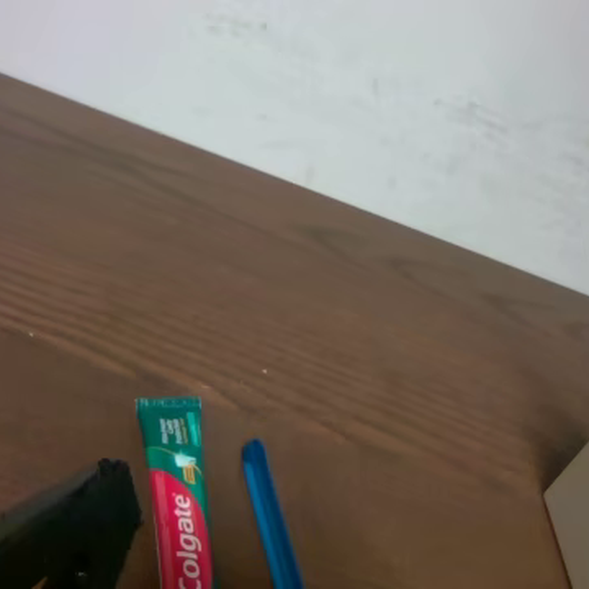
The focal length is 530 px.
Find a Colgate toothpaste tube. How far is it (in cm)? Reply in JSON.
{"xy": [169, 416], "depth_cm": 28.3}
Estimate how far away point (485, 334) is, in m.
0.494
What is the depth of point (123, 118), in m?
0.582
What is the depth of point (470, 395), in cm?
41.2
